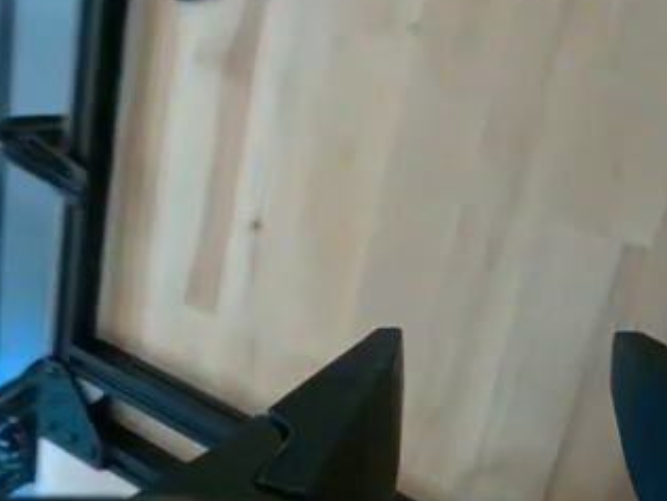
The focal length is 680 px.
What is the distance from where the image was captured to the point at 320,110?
0.362m

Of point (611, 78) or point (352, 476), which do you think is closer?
point (352, 476)

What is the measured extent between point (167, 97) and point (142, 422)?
0.207 metres

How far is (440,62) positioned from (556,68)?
0.186ft

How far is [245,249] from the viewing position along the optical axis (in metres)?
0.404

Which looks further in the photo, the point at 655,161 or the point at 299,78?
the point at 299,78

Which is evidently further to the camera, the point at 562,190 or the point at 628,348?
the point at 562,190

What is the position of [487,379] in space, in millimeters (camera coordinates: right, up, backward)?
(77, -65, -334)

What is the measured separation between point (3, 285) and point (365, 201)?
1.942 meters

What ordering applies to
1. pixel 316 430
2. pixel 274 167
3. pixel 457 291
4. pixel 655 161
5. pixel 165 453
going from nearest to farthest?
1. pixel 316 430
2. pixel 655 161
3. pixel 457 291
4. pixel 274 167
5. pixel 165 453

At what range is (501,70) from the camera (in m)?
0.305

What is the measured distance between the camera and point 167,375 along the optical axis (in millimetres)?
455

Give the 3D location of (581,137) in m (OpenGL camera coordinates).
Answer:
(0.110, 0.050, -0.289)

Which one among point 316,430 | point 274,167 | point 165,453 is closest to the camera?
point 316,430

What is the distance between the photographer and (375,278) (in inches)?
14.17

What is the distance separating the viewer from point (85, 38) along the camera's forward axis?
42.4 cm

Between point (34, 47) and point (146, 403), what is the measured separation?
1641 mm

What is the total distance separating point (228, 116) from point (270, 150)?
3.3 cm

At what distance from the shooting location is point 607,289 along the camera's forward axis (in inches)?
11.55

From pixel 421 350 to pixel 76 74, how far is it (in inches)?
10.37

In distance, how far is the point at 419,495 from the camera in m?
0.367

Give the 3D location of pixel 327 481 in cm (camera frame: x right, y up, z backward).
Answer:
(0.0, -2.2, -6.5)

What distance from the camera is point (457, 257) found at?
1.089 feet
